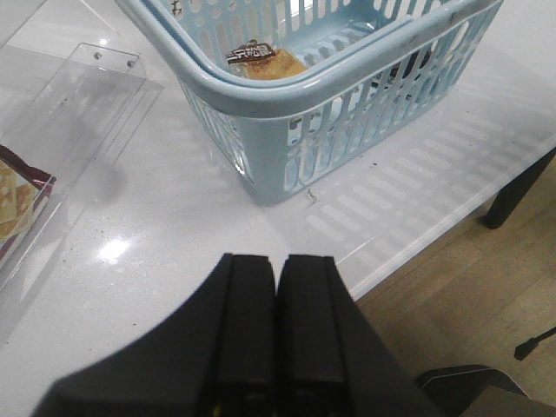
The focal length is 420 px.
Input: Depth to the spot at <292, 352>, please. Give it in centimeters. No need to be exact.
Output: 8
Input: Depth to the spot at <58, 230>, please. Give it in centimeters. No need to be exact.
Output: 41
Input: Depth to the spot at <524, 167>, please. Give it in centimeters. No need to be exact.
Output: 43
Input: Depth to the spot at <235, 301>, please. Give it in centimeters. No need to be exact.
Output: 9
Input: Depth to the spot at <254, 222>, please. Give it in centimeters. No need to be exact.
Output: 41
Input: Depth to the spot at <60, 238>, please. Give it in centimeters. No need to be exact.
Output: 41
